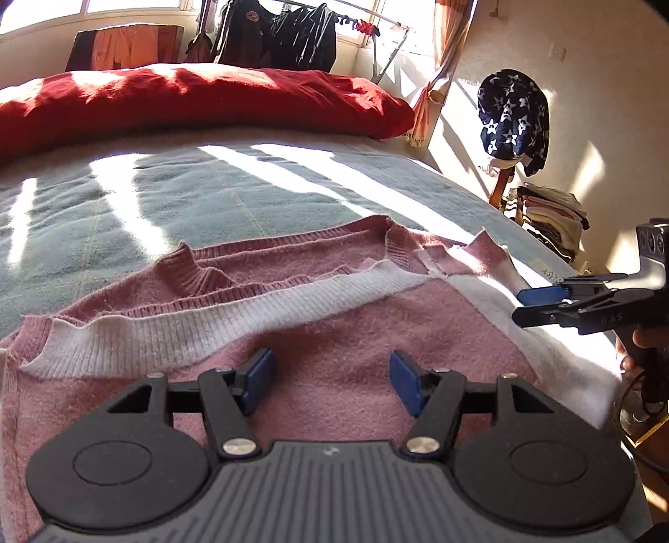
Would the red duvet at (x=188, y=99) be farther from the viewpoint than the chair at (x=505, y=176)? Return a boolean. False
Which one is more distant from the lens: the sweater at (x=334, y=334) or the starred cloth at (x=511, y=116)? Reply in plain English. Of the sweater at (x=334, y=334) and the starred cloth at (x=511, y=116), the camera is farther from the starred cloth.
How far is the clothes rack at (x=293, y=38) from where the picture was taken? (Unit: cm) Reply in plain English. The z-distance from the camera to the clothes rack at (x=293, y=38) is 158.2 cm.
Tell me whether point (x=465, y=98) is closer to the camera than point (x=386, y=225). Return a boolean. False
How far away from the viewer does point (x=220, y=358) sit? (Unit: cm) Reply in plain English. Seen from the camera, point (x=220, y=358) lies at a depth of 14.4 cm.
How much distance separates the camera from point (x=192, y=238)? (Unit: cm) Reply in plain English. Point (x=192, y=238) is at a depth of 24.6 cm.
